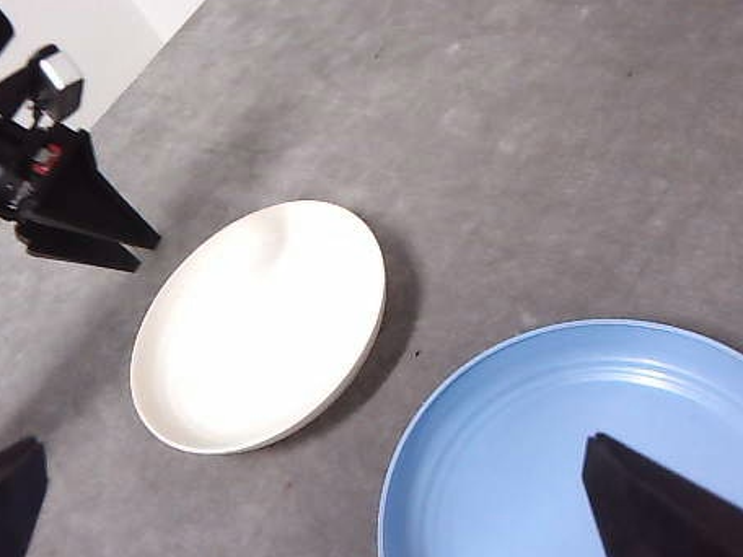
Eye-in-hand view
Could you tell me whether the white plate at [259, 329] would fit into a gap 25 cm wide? Yes.
